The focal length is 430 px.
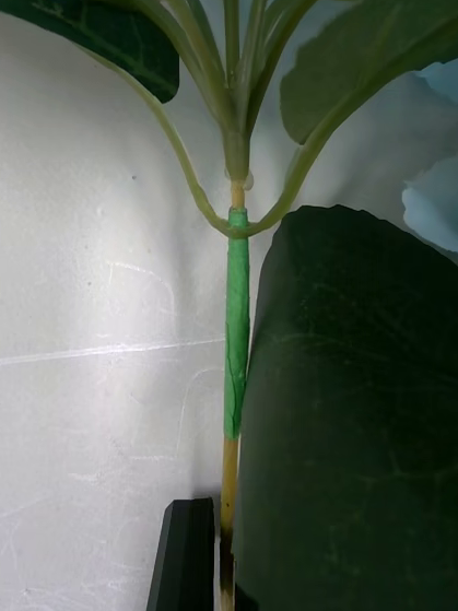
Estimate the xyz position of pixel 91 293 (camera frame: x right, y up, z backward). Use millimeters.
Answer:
(-33, 3, -103)

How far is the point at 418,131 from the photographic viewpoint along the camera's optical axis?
91 mm

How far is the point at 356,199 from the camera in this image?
0.09 m

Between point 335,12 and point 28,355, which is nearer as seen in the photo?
point 335,12

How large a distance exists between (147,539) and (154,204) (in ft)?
0.28

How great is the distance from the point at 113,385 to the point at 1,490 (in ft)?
0.14

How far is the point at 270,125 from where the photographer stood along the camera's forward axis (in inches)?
3.58

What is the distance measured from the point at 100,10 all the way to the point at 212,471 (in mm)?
103

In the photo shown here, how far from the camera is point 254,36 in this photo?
85mm

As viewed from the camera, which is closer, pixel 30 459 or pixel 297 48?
pixel 297 48

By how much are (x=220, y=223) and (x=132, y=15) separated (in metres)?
0.04

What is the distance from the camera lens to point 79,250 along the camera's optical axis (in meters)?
0.10

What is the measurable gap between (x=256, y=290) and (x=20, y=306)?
5.8 centimetres

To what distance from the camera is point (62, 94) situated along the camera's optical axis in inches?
3.86

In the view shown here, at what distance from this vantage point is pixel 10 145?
0.10 m

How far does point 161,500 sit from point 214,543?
0.02 metres

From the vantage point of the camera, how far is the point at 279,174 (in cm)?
9.3

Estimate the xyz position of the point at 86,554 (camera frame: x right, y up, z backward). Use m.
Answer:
(-0.037, -0.066, -0.112)

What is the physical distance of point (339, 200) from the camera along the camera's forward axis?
94mm

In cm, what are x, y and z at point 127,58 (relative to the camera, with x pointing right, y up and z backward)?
(-2.1, 5.0, -8.5)

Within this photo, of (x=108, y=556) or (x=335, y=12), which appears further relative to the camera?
(x=108, y=556)
